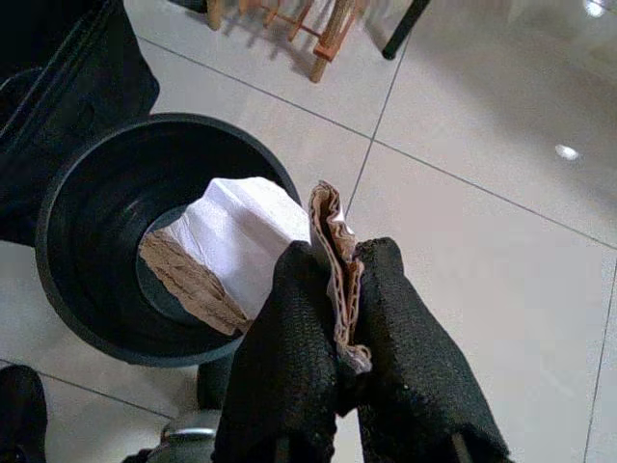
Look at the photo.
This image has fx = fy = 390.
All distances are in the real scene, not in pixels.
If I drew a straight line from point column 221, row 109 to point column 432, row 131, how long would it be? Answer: 41 cm
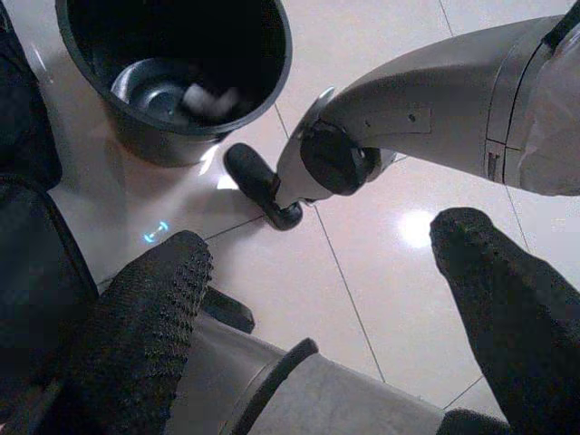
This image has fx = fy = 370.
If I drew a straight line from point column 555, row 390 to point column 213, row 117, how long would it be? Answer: 61 cm
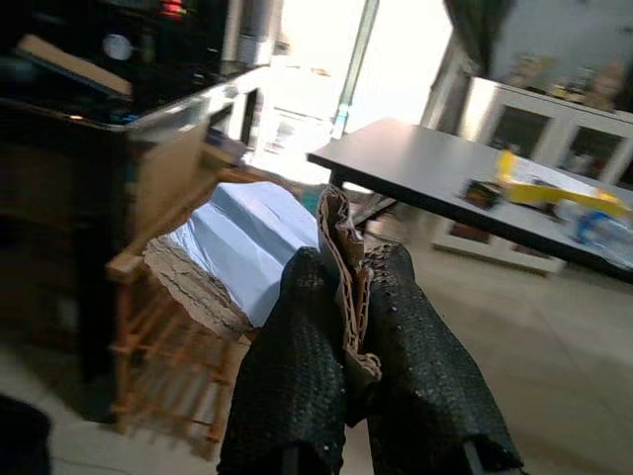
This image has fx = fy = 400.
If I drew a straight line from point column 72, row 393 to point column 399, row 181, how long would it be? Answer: 88 cm
